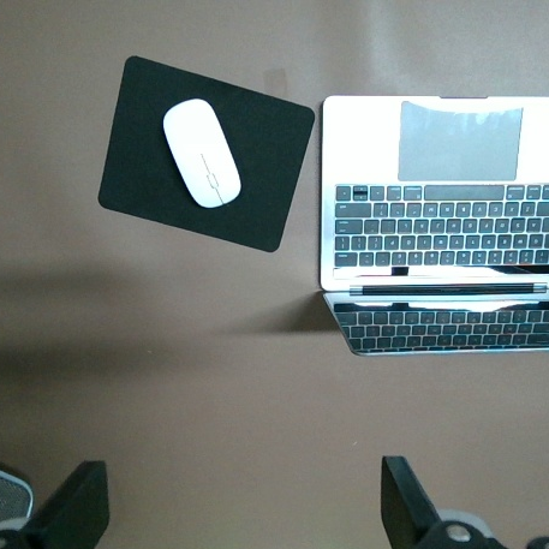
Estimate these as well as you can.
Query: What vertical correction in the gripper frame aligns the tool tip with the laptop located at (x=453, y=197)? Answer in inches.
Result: up 5.4 inches
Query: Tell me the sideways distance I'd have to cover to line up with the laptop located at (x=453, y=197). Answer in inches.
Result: right 8.2 inches
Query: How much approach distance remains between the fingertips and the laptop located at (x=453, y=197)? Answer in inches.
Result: 14.5 inches
